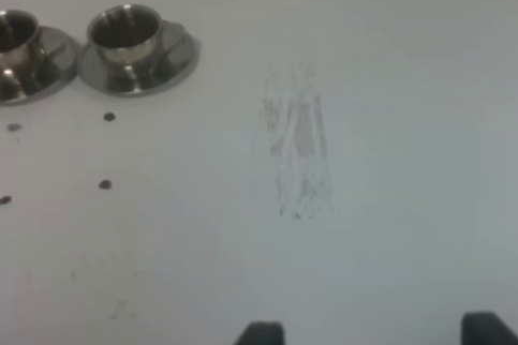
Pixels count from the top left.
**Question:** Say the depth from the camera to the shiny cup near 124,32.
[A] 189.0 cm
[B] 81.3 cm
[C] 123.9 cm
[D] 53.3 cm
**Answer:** D

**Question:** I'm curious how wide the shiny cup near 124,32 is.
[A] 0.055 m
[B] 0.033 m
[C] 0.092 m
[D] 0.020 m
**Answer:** A

